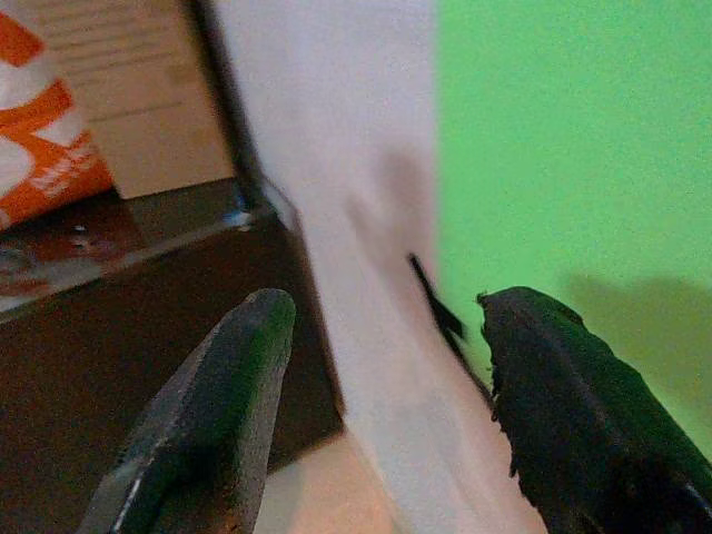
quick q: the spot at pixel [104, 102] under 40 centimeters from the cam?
No.
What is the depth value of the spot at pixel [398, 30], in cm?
Depth: 22.6 centimeters.
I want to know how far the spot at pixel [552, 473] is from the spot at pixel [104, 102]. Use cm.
It's about 67.2 centimeters.
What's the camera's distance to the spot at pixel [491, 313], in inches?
Roughly 3.9 inches.
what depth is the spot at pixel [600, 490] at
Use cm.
Somewhere near 6.1 centimeters.
